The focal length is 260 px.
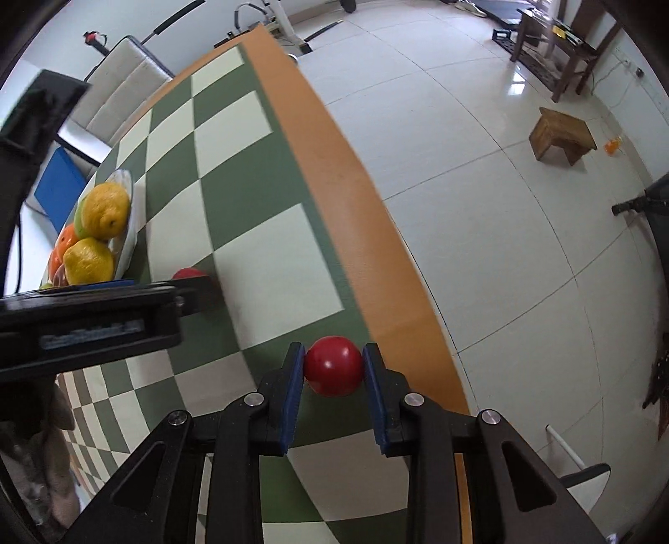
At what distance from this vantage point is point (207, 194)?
0.616ft

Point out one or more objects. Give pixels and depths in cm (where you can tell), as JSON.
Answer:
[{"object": "dark wooden table", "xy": [560, 46]}, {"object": "padded white chair", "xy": [126, 101]}, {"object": "glossy white tiled floor", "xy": [481, 209], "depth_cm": 80.2}, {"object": "small wooden stool", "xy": [563, 140]}]

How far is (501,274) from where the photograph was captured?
76.1cm

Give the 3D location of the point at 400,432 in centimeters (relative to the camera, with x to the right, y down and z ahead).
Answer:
(2.0, 4.4, 6.6)

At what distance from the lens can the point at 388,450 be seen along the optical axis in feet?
0.210

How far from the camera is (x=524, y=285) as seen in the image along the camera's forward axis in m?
0.733

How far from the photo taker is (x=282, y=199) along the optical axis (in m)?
0.169

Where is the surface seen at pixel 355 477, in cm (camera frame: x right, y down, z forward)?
(1.5, 12.9, 13.7)

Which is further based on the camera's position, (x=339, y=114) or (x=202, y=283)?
(x=339, y=114)

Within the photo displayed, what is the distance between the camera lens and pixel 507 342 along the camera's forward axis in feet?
2.386

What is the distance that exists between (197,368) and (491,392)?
0.910 m

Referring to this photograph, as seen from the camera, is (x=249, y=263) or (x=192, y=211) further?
(x=192, y=211)

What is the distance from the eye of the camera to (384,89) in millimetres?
950

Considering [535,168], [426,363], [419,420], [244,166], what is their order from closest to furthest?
[419,420], [426,363], [244,166], [535,168]

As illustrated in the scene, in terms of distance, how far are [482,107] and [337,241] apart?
1.243 meters

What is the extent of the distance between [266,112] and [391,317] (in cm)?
19.7

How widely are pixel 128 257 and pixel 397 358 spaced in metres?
0.250

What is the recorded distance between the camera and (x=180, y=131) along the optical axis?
21.4 cm
